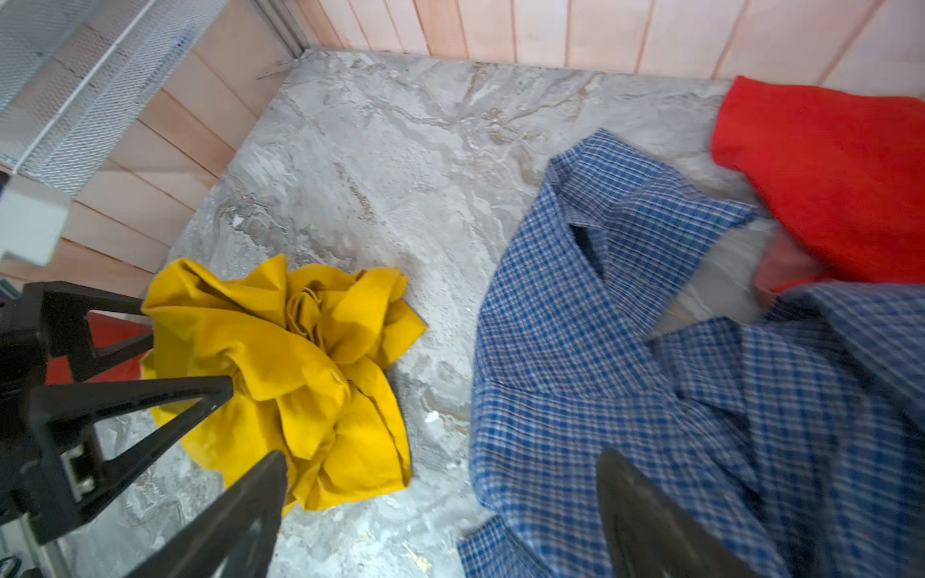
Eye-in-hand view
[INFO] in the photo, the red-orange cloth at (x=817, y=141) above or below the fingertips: above
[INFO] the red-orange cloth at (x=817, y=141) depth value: 23.6 cm
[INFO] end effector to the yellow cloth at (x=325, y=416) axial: 11.9 cm
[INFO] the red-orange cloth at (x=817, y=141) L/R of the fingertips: right
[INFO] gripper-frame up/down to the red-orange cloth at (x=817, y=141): 6.8 cm up
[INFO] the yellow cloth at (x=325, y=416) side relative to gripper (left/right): left
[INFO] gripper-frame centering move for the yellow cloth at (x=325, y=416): 8.7 cm left / 11.0 cm down
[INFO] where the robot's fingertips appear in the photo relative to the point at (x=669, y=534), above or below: above
